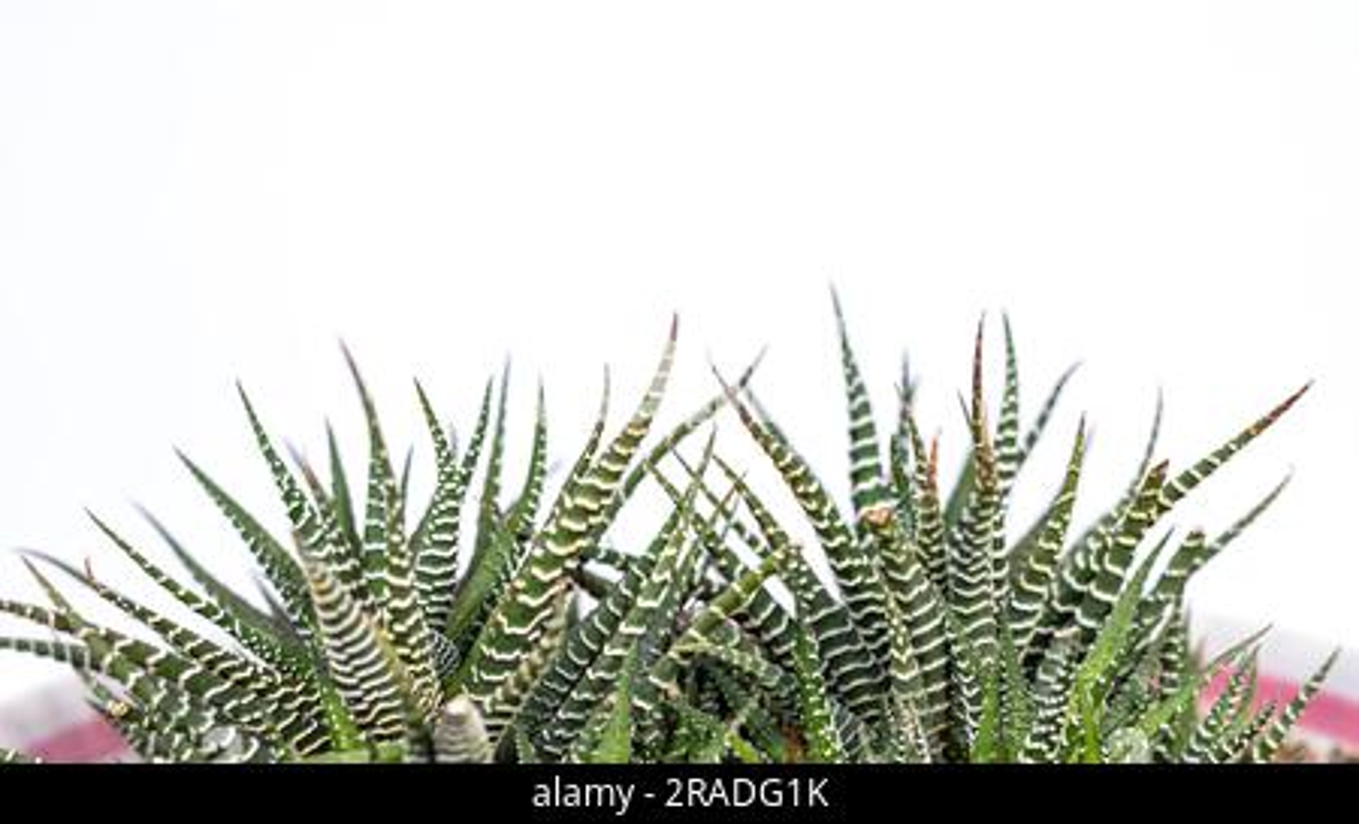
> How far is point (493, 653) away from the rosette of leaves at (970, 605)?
Roughly 0.077 m in a straight line.
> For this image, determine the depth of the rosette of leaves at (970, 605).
Close to 0.419 m.
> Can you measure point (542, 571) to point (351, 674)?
Roughly 0.031 m in a straight line.
